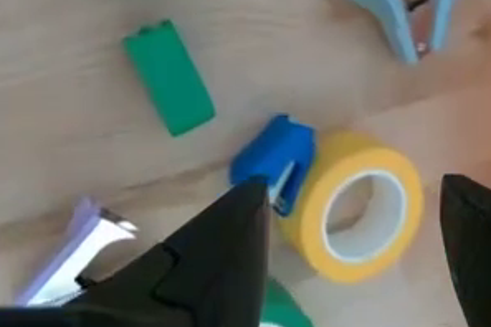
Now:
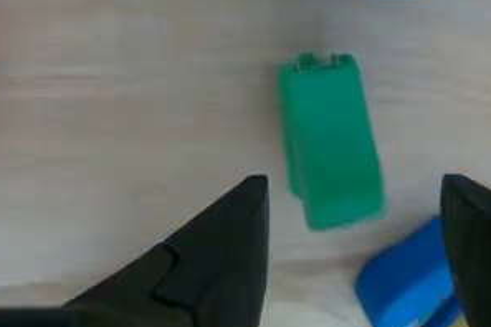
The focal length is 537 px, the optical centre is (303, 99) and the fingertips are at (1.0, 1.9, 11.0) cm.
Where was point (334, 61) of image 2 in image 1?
[159, 28]
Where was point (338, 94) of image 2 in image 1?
[167, 50]
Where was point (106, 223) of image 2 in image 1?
[39, 175]
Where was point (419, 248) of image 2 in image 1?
[267, 142]
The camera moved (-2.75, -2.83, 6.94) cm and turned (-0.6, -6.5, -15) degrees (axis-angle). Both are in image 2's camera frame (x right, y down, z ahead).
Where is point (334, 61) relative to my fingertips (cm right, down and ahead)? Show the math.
In image 1: (159, 28)
Lens distortion: small
Corrected for the turn = (159, 28) rotated by (0.6, 6.5, 15) degrees = (245, -2)
Disparity in x = 245 - 334 = -89 px
Pixels from centre = 245 - 303 = -58 px
Depth = (focal length * move right - pixels from centre * move ahead) / disparity = (537 * (-2.75) - (-58) * 6.94) / (-89) = (-1476.75 - (-402.52)) / (-89) = -1074.23 / (-89) = 12.1 cm
Right of the camera = (x - centre x) * depth / focal length = (334 - 303) * 12.1 / 537 = 0.7 cm
Down from the camera = (y - centre y) * depth / focal length = (61 - 99) * 12.1 / 537 = -0.9 cm
Offset = (right, down, depth) - fingertips = (0.7, -0.9, 12.1) - (1.0, 1.9, 11.0) = (-0.3, -2.8, 1.1) cm
Between the fingers? no
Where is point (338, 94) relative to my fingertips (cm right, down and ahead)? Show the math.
In image 1: (167, 50)
Lens distortion: small
Corrected for the turn = (167, 50) rotated by (0.6, 6.5, 15) degrees = (247, 20)
Disparity in x = 247 - 338 = -91 px
Pixels from centre = 247 - 303 = -56 px
Depth = (focal length * move right - pixels from centre * move ahead) / disparity = (537 * (-2.75) - (-56) * 6.94) / (-91) = (-1476.75 - (-388.64)) / (-91) = -1088.11 / (-91) = 12.0 cm
Right of the camera = (x - centre x) * depth / focal length = (338 - 303) * 12.0 / 537 = 0.8 cm
Down from the camera = (y - centre y) * depth / focal length = (94 - 99) * 12.0 / 537 = -0.1 cm
Offset = (right, down, depth) - fingertips = (0.8, -0.1, 12.0) - (1.0, 1.9, 11.0) = (-0.2, -2.0, 1.0) cm
Between the fingers? no
